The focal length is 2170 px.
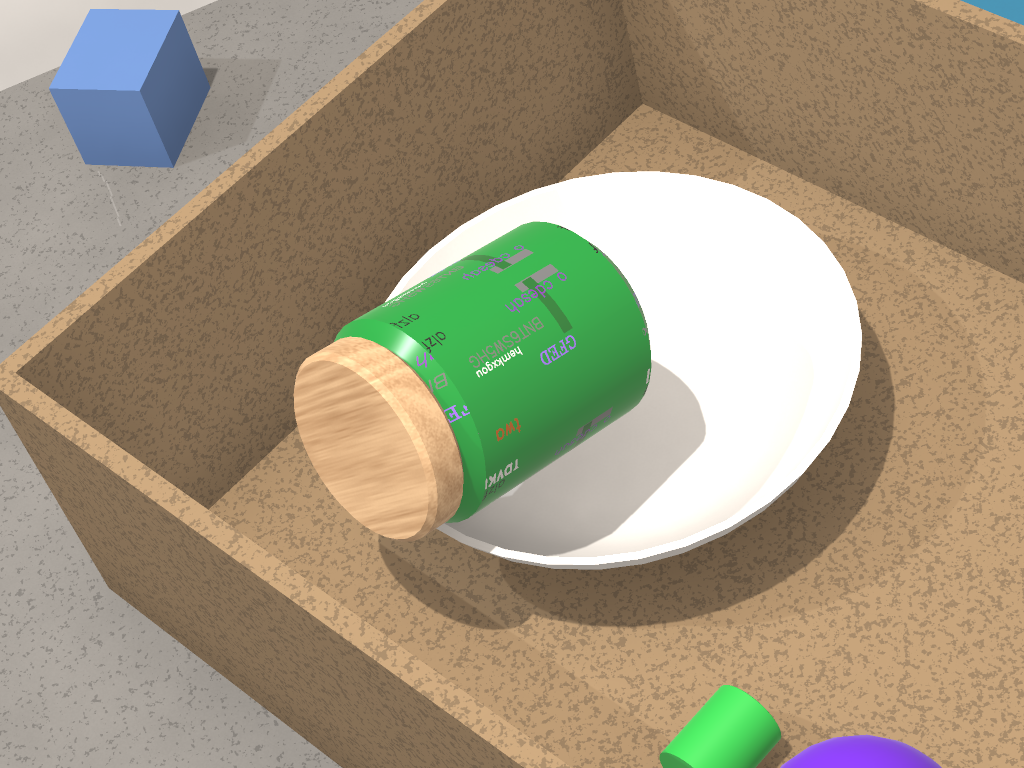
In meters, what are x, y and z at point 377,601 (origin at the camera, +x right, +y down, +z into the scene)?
(-0.047, 0.075, 0.755)

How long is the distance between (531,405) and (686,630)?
9.9 centimetres

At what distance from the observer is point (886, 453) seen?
0.752 m

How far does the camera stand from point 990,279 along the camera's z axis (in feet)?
2.601

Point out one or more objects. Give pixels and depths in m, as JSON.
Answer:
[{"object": "cap", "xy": [724, 734], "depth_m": 0.667}]

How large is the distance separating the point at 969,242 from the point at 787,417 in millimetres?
104

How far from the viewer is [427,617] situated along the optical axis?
2.448ft

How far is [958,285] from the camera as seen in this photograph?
2.604 ft

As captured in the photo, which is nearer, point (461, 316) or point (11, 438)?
point (461, 316)

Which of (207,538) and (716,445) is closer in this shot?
(207,538)

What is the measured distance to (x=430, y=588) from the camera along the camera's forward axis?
0.754 metres

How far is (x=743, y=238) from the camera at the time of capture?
78.8 cm

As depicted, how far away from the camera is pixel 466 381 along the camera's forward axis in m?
0.670

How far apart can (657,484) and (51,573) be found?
0.225 meters

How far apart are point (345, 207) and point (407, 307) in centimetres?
10.3

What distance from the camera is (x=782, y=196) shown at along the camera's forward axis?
0.840 meters

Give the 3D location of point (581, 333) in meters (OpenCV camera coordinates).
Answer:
(0.022, -0.016, 0.696)

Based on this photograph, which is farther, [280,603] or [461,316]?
[461,316]
